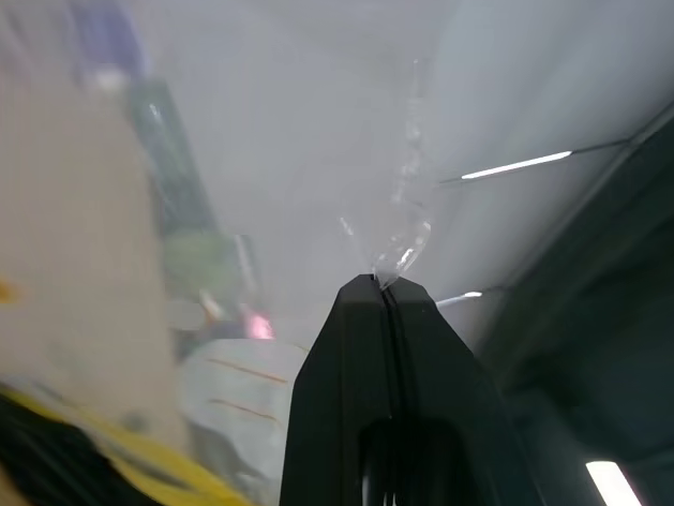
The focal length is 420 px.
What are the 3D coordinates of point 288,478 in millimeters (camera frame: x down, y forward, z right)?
(30, 56, -6)

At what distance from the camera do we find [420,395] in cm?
6.1

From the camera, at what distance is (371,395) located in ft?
0.204

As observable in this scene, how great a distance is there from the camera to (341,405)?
0.203ft

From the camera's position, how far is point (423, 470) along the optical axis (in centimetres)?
6.0

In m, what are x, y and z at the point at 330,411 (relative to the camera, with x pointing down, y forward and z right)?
(0.023, 0.062, -0.001)

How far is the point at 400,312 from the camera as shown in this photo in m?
0.075

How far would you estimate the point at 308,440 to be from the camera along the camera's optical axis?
2.33 inches

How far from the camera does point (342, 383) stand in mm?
65

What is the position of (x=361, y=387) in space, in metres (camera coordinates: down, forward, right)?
(0.020, 0.063, 0.004)

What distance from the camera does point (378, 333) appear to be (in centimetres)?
7.2

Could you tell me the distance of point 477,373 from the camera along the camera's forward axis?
64mm
